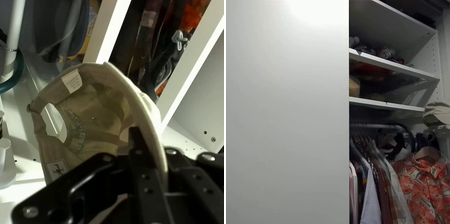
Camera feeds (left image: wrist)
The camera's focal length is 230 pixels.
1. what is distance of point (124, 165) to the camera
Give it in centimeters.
It's roughly 12.3 centimeters from the lens.
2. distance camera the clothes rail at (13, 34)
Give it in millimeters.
Its depth is about 506 millimeters.
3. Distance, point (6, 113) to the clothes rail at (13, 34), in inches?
Roughly 7.2 inches in a straight line.
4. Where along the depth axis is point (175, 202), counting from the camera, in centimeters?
The camera is 9.2 centimeters from point (175, 202).
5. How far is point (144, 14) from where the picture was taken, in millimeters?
About 523 millimeters.
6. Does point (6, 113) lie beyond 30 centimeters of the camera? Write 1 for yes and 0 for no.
1
